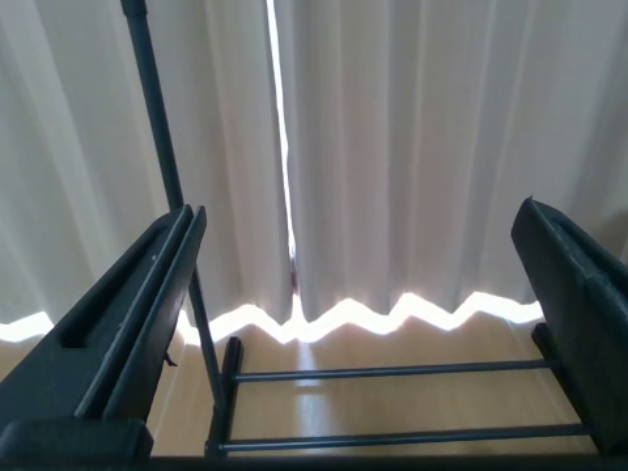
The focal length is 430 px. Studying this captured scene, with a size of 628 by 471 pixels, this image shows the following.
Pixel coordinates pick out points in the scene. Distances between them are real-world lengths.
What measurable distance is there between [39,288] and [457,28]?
3.639 feet

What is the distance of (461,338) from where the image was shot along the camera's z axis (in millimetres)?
1030

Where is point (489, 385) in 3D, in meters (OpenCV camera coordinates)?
(0.380, 0.324, 0.908)

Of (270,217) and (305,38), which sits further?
(270,217)

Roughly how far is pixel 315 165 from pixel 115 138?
415 millimetres

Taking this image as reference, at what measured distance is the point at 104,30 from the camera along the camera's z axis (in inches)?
30.40

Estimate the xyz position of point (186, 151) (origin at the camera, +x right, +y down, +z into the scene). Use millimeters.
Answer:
(-259, -171, 869)

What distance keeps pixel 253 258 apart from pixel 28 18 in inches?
24.91

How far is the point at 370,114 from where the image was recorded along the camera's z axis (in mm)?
833

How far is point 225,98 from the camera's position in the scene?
33.20 inches

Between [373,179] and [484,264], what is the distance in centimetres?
37.5

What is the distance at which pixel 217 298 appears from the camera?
1069 millimetres

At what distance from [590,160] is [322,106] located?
0.57 m

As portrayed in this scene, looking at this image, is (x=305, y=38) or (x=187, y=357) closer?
(x=305, y=38)

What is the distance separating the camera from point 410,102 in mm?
826

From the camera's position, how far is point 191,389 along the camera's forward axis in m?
0.93

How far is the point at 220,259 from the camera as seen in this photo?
1020mm

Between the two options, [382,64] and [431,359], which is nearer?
[382,64]

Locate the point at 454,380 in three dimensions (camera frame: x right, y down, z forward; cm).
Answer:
(30.8, 31.8, 92.6)

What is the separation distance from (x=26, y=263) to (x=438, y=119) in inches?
39.65

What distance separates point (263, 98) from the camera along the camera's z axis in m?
0.82
